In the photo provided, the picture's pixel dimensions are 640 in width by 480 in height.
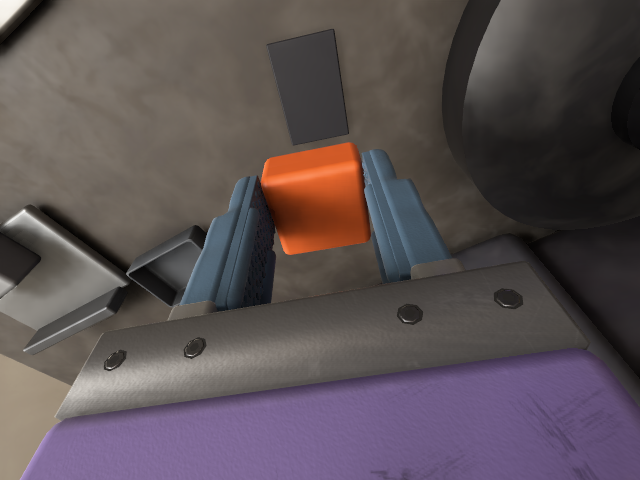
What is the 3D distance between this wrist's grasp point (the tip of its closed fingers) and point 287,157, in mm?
21

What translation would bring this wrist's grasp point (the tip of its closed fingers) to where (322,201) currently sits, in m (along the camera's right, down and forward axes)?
(0.003, 0.006, -0.005)

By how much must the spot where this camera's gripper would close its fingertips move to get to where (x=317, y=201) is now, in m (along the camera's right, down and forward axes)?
(0.001, 0.006, -0.005)

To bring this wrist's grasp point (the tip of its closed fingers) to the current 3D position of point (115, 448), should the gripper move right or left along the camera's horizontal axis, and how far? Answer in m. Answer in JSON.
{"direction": "left", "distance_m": 0.031}

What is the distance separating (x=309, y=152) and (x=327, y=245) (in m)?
0.05

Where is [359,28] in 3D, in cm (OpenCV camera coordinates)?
(3.1, -16.5, 25.3)

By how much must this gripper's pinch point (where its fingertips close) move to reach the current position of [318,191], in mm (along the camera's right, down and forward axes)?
(1, 2, -8)

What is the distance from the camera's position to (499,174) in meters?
0.27

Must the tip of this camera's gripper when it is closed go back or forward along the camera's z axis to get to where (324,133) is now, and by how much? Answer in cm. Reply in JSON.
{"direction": "forward", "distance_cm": 14.9}

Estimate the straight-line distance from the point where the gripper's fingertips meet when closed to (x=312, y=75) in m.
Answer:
0.16

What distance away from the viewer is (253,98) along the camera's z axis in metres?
0.28

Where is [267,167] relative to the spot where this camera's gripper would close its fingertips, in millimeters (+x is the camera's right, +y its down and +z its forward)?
(-22, -10, -2)

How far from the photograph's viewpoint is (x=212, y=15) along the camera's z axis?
0.24m

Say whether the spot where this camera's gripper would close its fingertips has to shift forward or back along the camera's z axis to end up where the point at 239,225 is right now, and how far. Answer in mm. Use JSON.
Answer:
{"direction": "back", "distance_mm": 36}

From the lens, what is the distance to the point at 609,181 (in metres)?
0.27

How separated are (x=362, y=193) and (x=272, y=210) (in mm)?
42

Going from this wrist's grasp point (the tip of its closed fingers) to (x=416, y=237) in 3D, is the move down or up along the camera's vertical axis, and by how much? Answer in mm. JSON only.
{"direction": "down", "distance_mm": 23}

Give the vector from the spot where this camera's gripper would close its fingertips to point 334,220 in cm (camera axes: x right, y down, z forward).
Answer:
(0.9, 1.4, 0.2)

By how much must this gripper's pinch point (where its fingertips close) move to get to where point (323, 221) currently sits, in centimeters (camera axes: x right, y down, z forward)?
(0.4, 1.5, 0.2)
